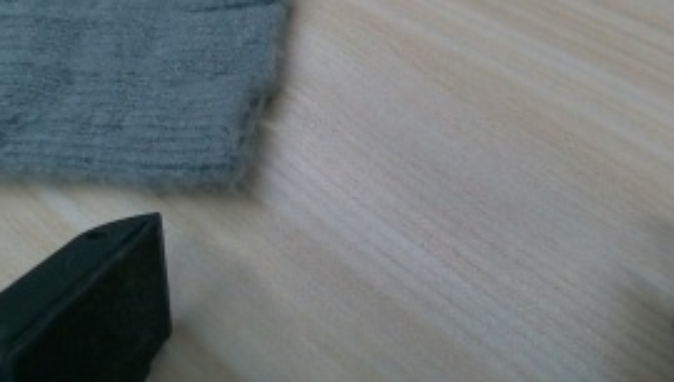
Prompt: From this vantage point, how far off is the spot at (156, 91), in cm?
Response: 12.5 cm

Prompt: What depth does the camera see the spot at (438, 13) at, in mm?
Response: 132 mm

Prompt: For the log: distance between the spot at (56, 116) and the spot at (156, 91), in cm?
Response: 2.2 cm

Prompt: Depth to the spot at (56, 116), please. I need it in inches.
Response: 4.9 in

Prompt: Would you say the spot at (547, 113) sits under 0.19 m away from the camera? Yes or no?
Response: yes

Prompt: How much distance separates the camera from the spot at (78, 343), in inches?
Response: 2.5 in

